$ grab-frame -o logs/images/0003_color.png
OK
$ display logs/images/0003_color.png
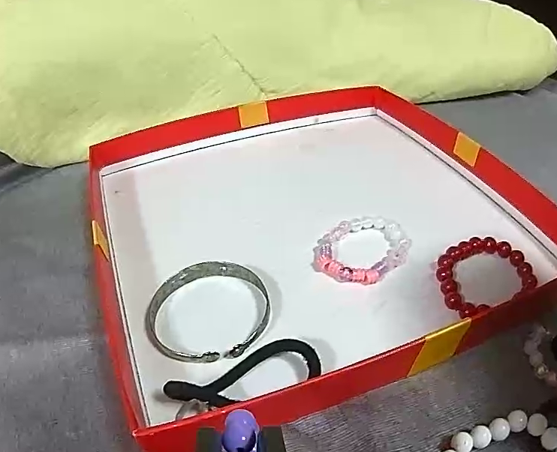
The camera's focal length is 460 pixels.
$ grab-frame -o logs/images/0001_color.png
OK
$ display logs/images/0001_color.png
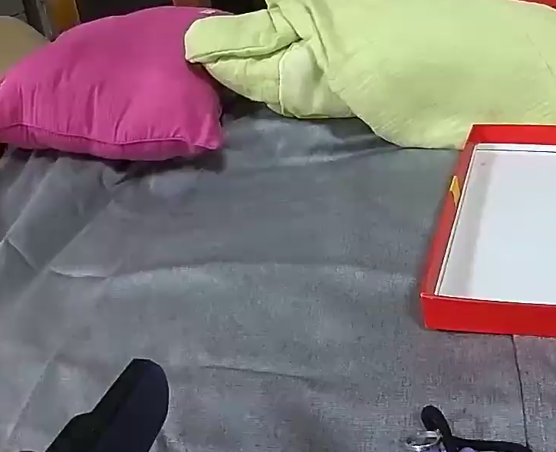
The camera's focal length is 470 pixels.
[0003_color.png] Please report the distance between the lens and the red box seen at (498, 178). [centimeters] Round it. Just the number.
30

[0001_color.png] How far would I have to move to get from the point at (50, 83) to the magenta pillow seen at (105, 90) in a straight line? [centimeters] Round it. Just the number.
8

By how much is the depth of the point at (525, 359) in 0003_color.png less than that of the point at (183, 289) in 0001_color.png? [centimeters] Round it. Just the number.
20

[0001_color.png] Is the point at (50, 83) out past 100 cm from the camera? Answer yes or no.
no

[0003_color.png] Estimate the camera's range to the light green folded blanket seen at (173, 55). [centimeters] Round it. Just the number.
39

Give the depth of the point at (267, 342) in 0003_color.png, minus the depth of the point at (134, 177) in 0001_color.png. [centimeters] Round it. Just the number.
-44

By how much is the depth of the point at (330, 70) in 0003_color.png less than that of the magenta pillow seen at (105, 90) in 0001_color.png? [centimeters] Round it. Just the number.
15

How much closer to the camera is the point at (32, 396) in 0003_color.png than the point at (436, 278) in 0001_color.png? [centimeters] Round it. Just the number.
11

